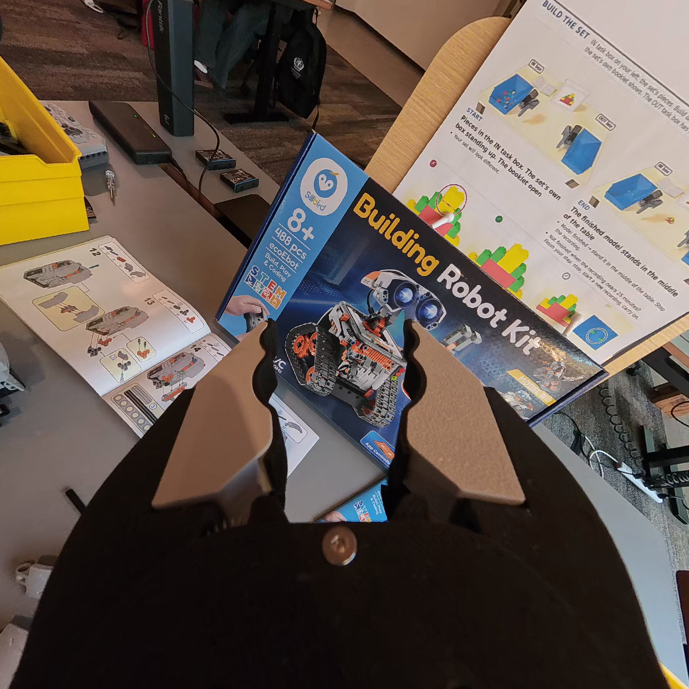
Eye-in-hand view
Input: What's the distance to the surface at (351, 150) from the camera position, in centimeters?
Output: 251.9 centimeters
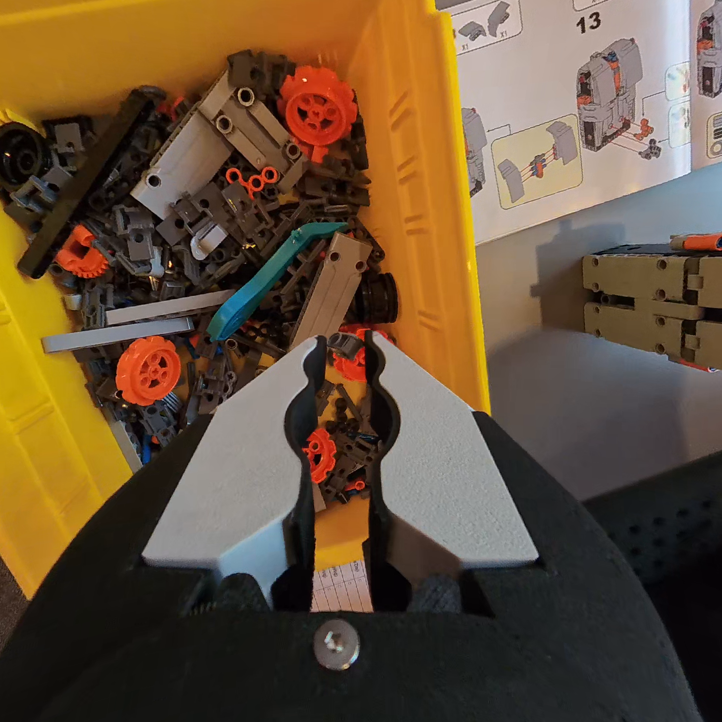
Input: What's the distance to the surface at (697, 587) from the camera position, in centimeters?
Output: 33.0 centimeters
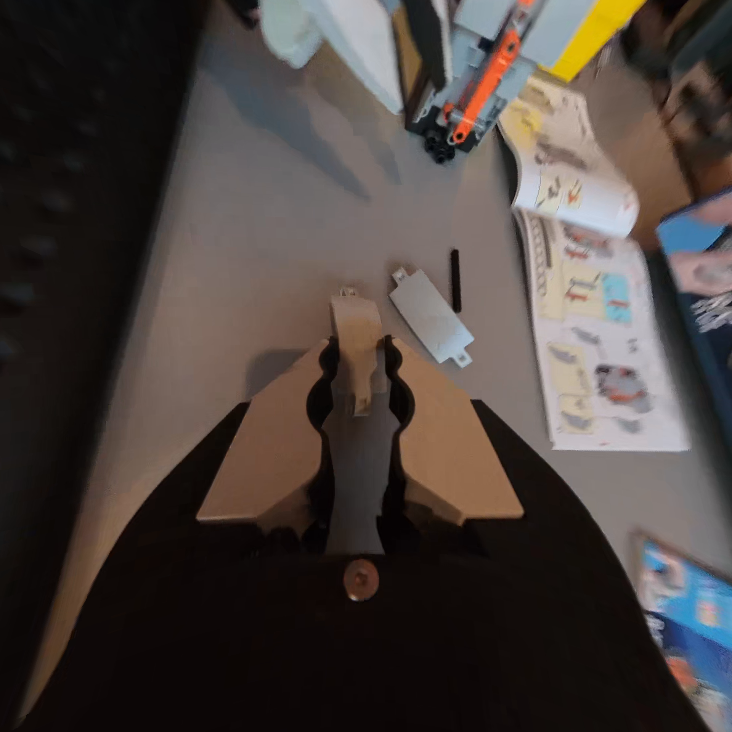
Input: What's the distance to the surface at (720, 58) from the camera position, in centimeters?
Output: 160.3 centimeters
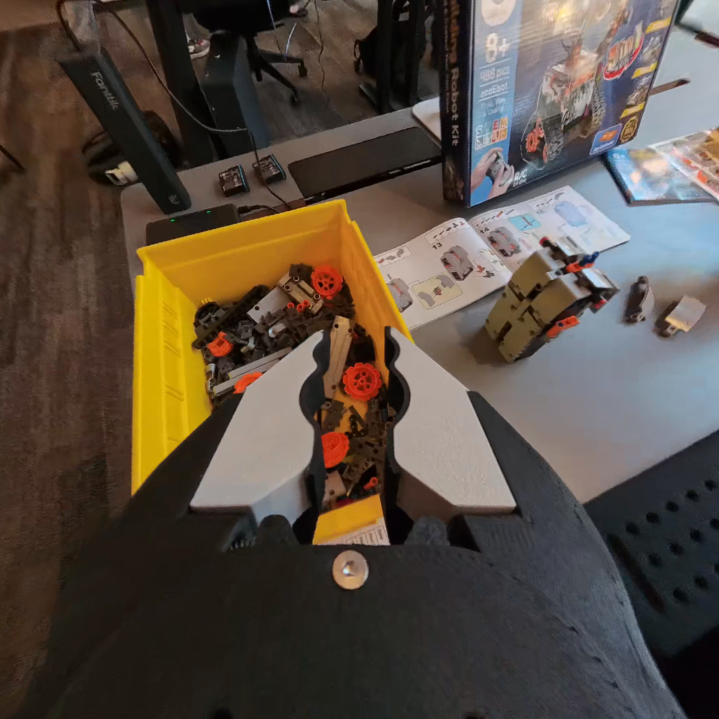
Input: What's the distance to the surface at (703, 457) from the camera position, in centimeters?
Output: 27.5 centimeters
